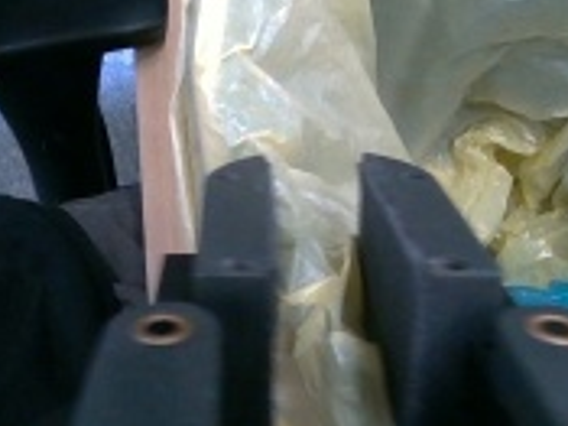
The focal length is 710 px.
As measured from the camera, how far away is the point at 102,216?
50.9 centimetres

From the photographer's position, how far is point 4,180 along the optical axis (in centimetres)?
119.6

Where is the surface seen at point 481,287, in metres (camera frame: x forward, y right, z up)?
(0.079, 0.022, -0.008)

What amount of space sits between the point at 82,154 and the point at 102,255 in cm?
13.0

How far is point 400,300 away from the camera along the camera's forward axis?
0.276 ft

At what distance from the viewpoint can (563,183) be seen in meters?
0.325

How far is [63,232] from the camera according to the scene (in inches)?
18.18

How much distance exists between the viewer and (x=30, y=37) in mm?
472

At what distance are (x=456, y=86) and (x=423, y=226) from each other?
0.220 meters

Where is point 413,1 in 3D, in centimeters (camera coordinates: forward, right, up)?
(26.2, 4.8, 7.9)

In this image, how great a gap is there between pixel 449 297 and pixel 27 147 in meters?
0.556

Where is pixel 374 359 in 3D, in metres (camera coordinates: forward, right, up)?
(0.093, 0.012, -0.019)

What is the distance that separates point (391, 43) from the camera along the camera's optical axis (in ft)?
0.903

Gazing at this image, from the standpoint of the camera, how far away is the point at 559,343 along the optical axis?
7.2 cm

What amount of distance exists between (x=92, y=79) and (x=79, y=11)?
2.61 inches

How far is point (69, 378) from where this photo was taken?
39.2 cm

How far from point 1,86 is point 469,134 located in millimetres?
355
